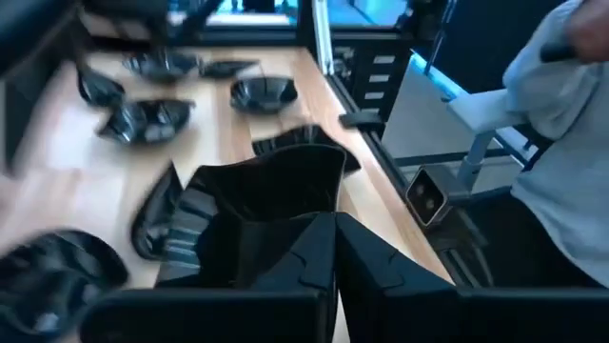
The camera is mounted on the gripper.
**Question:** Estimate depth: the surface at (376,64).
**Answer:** The surface at (376,64) sits about 0.652 m away.

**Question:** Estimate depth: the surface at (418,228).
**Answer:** The surface at (418,228) sits about 0.301 m away.

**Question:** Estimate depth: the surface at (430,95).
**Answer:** The surface at (430,95) sits about 2.311 m away.

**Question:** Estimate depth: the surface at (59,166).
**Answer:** The surface at (59,166) sits about 0.313 m away.

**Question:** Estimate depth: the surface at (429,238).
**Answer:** The surface at (429,238) sits about 0.291 m away.

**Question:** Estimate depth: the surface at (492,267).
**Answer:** The surface at (492,267) sits about 0.251 m away.

